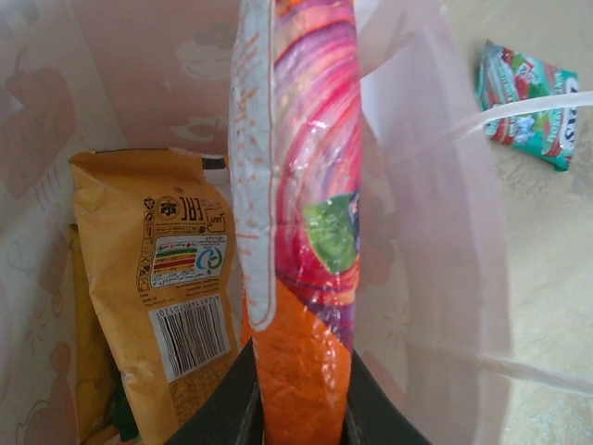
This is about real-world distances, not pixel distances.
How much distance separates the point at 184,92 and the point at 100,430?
19.9cm

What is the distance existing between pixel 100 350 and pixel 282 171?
0.218 meters

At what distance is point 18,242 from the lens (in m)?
0.160

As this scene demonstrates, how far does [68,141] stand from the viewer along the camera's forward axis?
0.168 meters

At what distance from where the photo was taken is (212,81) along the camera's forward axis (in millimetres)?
182

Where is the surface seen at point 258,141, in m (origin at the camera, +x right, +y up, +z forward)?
(-0.005, 0.012, 0.056)

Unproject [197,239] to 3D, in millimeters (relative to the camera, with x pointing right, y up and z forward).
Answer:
(-44, -9, 168)

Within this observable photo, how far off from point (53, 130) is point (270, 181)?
14.4 centimetres

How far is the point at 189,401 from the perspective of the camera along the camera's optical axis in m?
0.149

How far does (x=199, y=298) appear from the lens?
0.165m

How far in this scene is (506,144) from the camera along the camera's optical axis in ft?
1.477

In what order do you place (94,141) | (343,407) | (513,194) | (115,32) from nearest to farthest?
(343,407) → (115,32) → (94,141) → (513,194)

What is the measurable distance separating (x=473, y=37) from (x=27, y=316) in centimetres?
56.0

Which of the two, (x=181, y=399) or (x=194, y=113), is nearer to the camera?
(x=181, y=399)

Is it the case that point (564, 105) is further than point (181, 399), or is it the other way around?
point (564, 105)

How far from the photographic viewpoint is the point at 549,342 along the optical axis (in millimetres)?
423

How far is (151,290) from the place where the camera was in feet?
0.508

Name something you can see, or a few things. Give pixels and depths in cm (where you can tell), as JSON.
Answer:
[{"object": "teal packet", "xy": [536, 135], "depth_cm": 44.1}, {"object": "glossy packet", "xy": [306, 185], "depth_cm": 5.4}, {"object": "orange packet", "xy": [168, 297]}]
